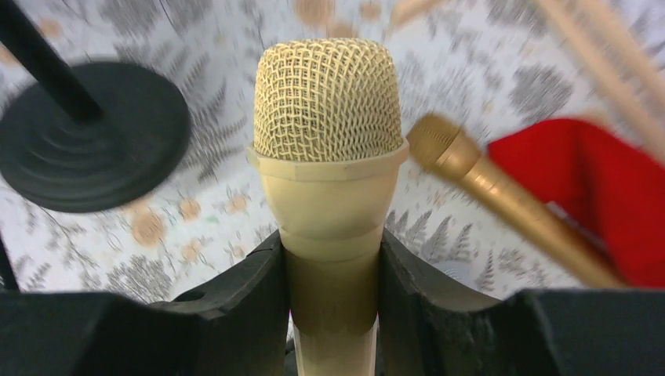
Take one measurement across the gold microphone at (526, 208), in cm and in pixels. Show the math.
True size ≈ 20.8 cm
Edges: (413, 127), (622, 278)
Apparent size = √((622 − 413)² + (278 − 127)²) = 258 px
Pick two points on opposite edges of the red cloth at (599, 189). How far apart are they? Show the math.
True size ≈ 7.3 cm
Edges: (574, 218), (636, 149)
Apparent size = √((636 − 574)² + (218 − 149)²) = 93 px
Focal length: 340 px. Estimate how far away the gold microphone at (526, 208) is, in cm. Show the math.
Distance = focal length × true size / apparent size = 340 × 20.8 / 258 = 27.4 cm
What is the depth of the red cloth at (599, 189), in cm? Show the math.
Distance = focal length × true size / apparent size = 340 × 7.3 / 93 = 26.7 cm
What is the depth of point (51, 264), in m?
0.287
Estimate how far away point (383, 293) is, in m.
0.110
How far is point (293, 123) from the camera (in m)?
0.086
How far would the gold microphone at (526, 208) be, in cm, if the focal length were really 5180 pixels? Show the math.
Distance = focal length × true size / apparent size = 5180 × 20.8 / 258 = 417.6 cm
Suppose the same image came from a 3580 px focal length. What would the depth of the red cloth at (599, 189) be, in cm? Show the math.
Distance = focal length × true size / apparent size = 3580 × 7.3 / 93 = 281.0 cm
